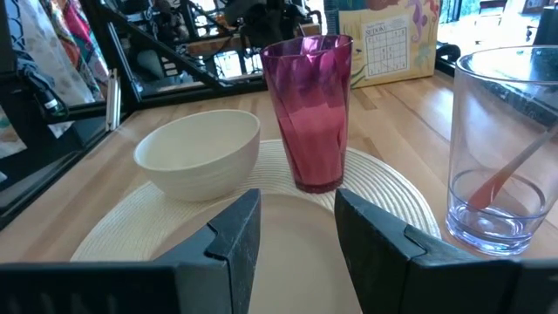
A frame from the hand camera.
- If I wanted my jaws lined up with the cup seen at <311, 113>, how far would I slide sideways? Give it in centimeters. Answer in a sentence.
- Measured sideways from the fingers, the position of the cup seen at <311, 113> is 2.0 cm to the right.
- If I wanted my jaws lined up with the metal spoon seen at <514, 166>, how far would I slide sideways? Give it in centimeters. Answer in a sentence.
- Measured sideways from the fingers, the position of the metal spoon seen at <514, 166> is 14.1 cm to the right.
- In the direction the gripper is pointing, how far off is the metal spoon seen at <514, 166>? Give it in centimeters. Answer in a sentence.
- The gripper's remaining advance to be level with the metal spoon seen at <514, 166> is 7.2 cm.
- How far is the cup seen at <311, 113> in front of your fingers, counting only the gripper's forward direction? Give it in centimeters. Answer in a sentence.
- In the pointing direction, the distance still to close between the jaws and the cup seen at <311, 113> is 17.1 cm.
